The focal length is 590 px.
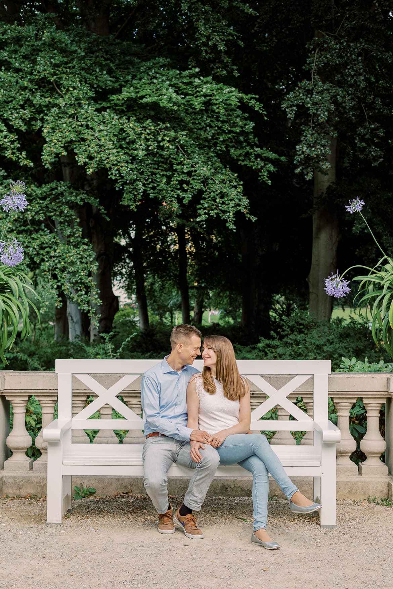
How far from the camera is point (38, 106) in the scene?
27.8 ft

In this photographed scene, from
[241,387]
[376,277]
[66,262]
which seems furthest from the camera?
[66,262]

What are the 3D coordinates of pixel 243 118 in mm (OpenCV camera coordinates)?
(784, -2918, 9758)

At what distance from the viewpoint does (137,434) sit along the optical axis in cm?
436

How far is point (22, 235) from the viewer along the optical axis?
852 cm

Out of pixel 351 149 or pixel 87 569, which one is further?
pixel 351 149

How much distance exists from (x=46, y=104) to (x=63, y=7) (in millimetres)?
5631

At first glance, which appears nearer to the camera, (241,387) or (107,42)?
(241,387)

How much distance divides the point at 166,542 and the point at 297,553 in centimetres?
78

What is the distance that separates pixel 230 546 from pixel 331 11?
32.2ft

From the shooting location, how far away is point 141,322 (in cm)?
2091

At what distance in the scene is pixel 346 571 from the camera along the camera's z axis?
10.3 feet

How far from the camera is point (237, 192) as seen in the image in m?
8.99

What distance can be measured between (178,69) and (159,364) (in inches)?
345

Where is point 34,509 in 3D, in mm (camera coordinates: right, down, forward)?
(-1136, 1514, 4125)

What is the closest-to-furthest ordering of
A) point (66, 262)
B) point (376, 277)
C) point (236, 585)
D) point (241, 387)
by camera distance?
point (236, 585) → point (241, 387) → point (376, 277) → point (66, 262)

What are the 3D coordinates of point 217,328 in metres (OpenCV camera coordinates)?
(0.71, 1.13, 19.61)

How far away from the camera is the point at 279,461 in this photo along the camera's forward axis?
11.9 feet

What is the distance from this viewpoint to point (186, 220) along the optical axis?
13.2m

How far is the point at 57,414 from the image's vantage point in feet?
14.0

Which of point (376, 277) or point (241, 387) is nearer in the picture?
point (241, 387)

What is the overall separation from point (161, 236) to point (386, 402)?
16.0 metres

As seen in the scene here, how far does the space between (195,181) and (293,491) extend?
5894mm
